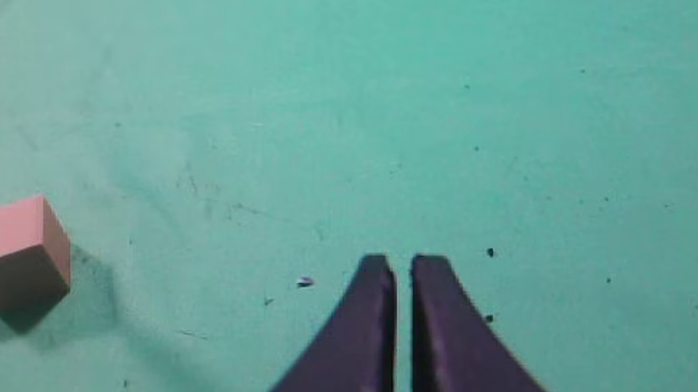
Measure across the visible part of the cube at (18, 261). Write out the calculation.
Physical span ≈ 4.2 cm
Edge pixels: (3, 206), (30, 303)
Span in pixels = √((30 − 3)² + (303 − 206)²) = 101 px
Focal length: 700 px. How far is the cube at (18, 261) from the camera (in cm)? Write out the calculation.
Depth = focal length × physical span / span in pixels = 700 × 4.2 / 101 = 29.1 cm
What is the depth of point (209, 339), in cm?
27.3
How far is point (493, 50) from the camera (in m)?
0.410
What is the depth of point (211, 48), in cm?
44.6
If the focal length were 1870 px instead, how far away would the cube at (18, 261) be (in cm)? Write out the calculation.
Depth = focal length × physical span / span in pixels = 1870 × 4.2 / 101 = 77.8 cm
